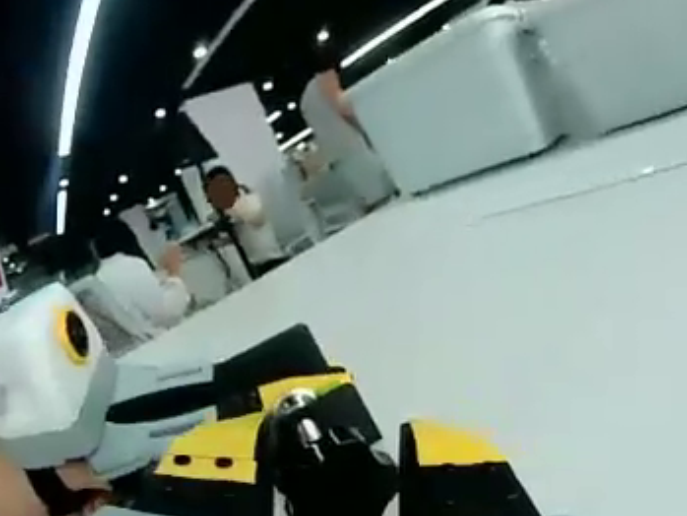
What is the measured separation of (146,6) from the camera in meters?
2.732

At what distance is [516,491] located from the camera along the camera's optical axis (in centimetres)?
6.9

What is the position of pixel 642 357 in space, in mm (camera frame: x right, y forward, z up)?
(121, 134, -43)

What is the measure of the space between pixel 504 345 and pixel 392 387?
6.3 centimetres

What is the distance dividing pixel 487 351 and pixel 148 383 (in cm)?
18.1

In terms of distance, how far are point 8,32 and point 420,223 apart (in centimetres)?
323.8

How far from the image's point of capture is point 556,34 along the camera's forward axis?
532 mm

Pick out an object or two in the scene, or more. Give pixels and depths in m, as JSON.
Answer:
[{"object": "screw knob", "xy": [325, 471], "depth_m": 0.096}]

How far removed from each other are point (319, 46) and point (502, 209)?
4788 mm

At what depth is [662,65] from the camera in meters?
0.443

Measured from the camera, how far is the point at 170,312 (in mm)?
1499

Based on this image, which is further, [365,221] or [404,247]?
[365,221]

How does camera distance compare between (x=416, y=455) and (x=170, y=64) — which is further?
(x=170, y=64)

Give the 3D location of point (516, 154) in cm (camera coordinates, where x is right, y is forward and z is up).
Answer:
(32.3, 70.9, 18.7)

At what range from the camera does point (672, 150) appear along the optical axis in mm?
334

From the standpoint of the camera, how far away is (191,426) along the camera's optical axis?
168 millimetres

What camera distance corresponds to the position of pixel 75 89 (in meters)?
2.834

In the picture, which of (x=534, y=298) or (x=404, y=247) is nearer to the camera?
(x=534, y=298)
